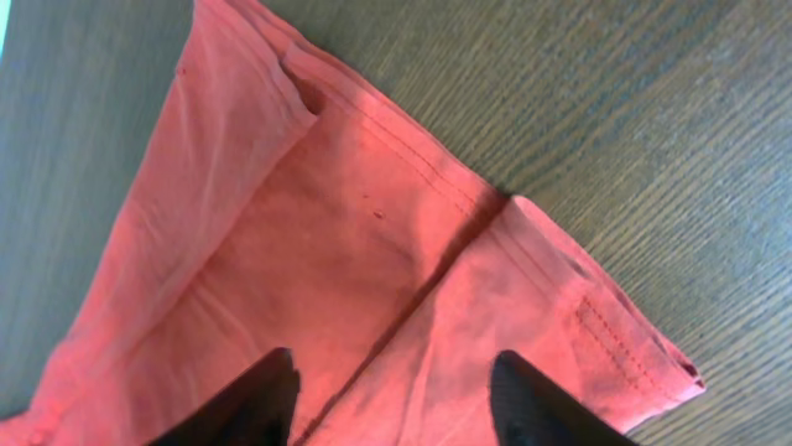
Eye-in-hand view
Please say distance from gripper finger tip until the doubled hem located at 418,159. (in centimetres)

10.7

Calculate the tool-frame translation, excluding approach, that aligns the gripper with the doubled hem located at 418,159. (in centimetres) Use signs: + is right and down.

(1.1, -2.2)

